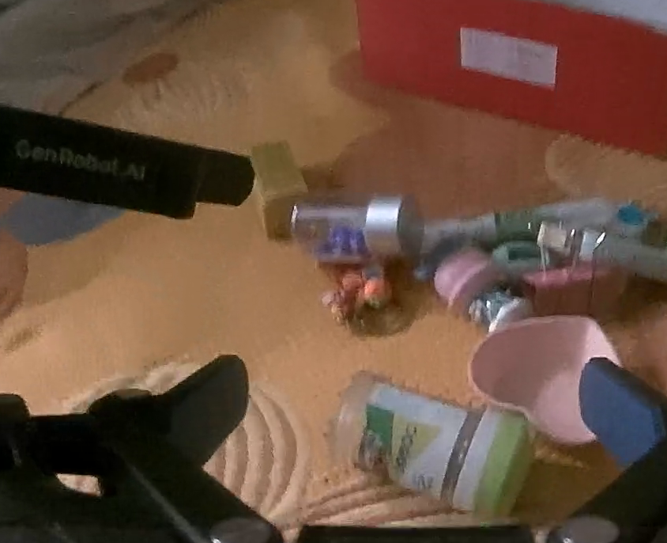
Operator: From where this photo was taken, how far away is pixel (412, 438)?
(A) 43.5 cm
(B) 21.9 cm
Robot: B
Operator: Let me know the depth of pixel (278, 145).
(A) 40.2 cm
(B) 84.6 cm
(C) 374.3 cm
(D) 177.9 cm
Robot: A
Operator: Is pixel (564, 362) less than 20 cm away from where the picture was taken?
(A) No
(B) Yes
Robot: A
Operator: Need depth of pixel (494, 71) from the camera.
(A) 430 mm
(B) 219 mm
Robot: A
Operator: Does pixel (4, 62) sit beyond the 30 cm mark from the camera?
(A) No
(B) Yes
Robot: B
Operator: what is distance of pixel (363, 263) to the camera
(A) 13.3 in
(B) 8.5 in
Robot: A
